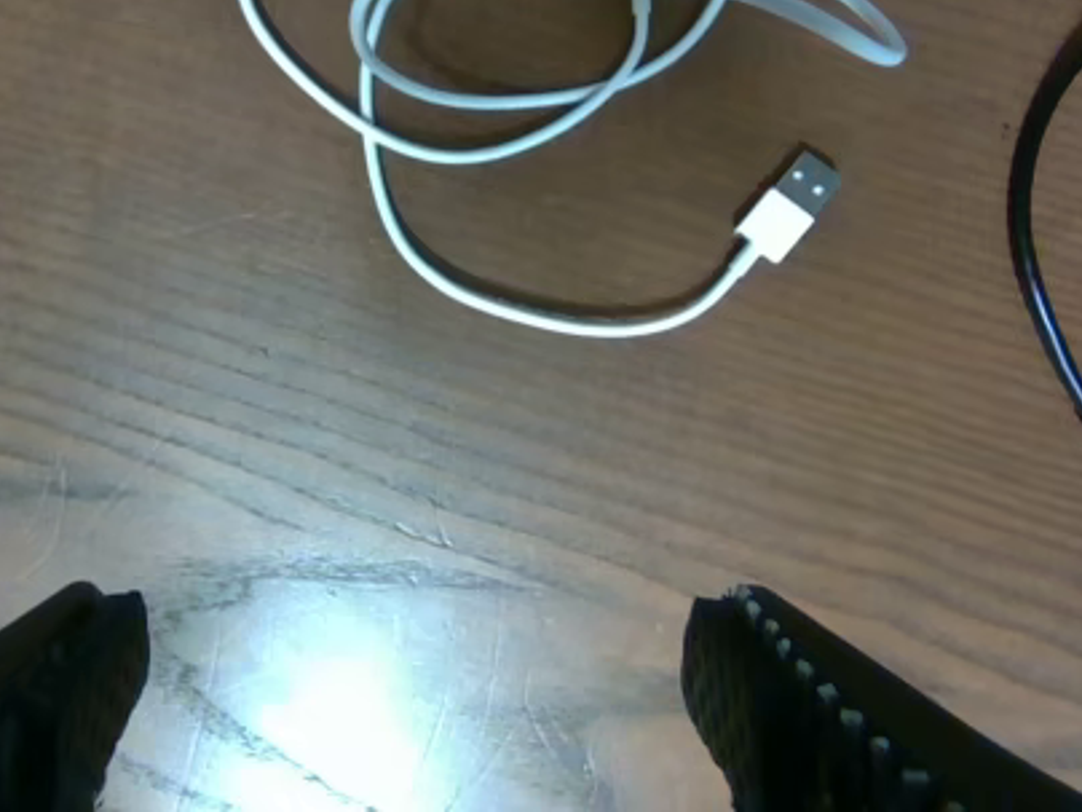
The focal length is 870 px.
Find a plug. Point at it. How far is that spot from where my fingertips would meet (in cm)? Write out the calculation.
Where the fingertips would meet: at (410, 639), depth ≈ 9.5 cm
Plug: at (778, 221), depth ≈ 21.4 cm
Ahead = object depth - fingertip depth = 21.4 - 9.5 = 11.9 cm
Right of the fingertips ≈ 8.9 cm
Down from the fingertips ≈ -6.1 cm
Total distance = √(ahead² + right² + down²) = √(11.9² + 8.9² + (-6.1)²) = 16.1 cm
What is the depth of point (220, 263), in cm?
21.7
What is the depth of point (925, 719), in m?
0.07
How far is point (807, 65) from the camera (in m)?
0.21
